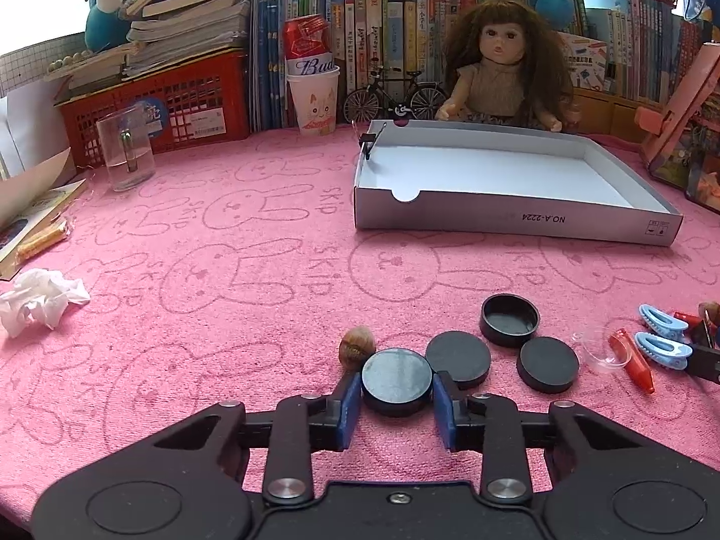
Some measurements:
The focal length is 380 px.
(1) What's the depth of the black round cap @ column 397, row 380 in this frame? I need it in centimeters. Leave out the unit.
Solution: 16.5
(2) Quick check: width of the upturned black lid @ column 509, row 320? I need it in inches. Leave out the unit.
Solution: 1.3
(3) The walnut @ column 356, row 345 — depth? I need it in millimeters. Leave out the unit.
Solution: 181
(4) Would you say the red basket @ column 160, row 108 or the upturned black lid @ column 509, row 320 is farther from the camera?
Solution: red basket
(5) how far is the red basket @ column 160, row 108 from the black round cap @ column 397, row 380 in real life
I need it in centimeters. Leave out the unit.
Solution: 61.6
